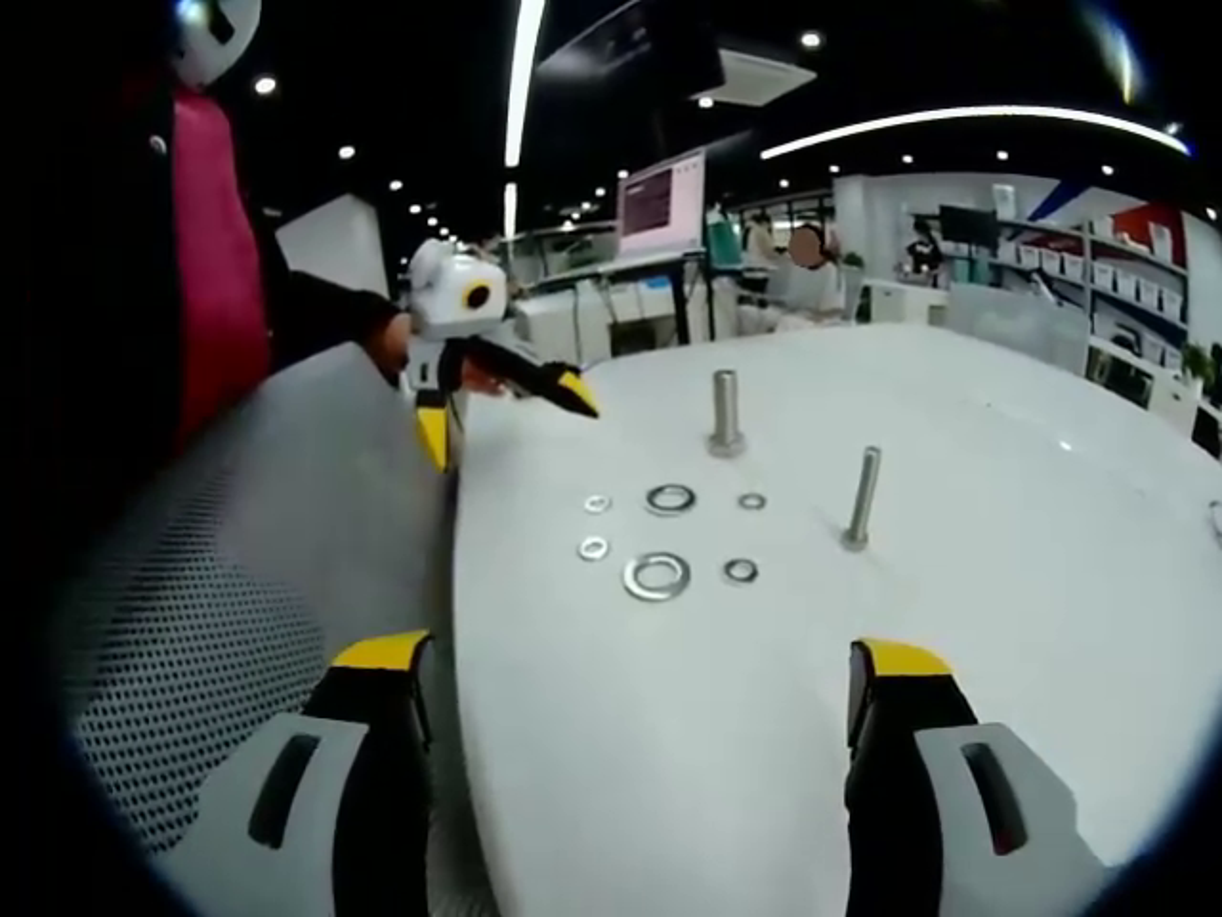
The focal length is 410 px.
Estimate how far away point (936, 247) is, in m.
3.04
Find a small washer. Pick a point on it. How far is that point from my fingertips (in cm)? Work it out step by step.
Where the fingertips would meet: at (636, 653), depth ≈ 12.5 cm
Small washer: at (673, 497), depth ≈ 28.2 cm
Forward = object depth − fingertip depth = 28.2 − 12.5 = 15.7 cm
Right of the fingertips ≈ 3.0 cm
Down from the fingertips ≈ -4.1 cm
Total distance = √(forward² + right² + down²) = √(15.7² + 3.0² + (-4.1)²) = 16.5 cm
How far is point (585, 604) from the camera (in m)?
0.20
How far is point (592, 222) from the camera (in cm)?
437.7
